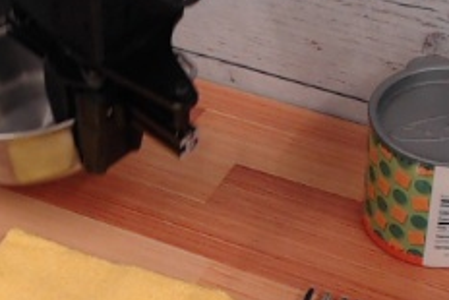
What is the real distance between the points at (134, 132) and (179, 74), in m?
0.060
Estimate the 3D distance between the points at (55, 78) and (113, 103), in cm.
2.9
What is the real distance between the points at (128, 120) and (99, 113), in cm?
1.6
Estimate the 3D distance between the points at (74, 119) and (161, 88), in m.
0.065
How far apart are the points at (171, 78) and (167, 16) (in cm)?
3.3
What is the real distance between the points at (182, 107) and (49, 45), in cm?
7.0
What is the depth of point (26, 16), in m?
0.481
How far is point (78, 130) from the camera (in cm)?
49.3
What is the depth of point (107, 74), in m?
0.452
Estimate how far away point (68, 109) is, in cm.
47.8
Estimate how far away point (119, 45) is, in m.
0.442
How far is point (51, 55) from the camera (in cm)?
46.3
